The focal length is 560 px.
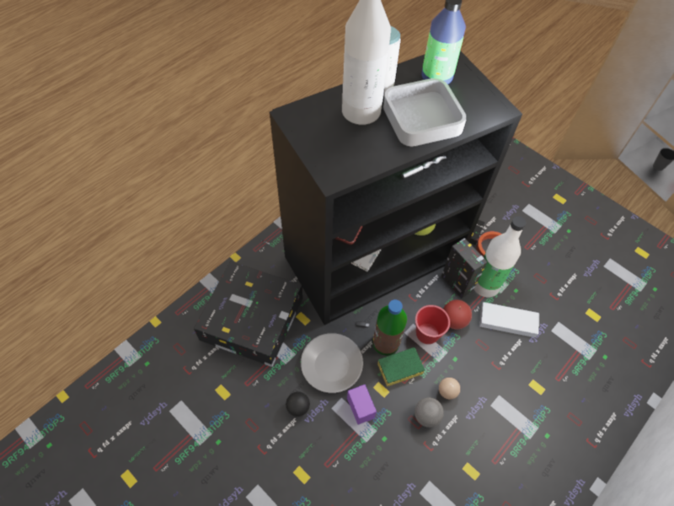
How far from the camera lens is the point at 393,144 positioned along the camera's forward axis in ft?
3.454

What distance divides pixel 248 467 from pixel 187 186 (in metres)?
1.671

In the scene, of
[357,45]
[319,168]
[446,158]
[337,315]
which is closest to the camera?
[357,45]

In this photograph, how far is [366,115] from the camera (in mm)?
1058

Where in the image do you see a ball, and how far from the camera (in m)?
(429, 412), 1.274 m

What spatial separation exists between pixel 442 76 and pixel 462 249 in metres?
0.455

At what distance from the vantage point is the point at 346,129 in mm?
1070

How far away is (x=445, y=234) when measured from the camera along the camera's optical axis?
1.429 meters

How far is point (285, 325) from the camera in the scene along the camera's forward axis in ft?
4.534

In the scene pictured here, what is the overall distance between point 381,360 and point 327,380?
141 mm

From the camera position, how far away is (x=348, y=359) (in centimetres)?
139.9

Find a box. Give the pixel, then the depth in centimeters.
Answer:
(249, 313), 138.1 centimeters

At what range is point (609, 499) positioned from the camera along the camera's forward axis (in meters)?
1.168

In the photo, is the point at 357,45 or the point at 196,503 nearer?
the point at 357,45

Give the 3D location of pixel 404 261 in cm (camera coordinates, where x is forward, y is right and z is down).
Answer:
(138.5, 16.8, 2.0)

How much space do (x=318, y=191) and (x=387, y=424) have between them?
0.620 m

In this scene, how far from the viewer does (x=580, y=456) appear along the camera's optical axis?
1294 mm

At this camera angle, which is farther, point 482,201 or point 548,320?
point 548,320

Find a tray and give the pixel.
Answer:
[424, 111]

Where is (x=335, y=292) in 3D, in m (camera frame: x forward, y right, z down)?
(1.335, -0.003, 0.093)
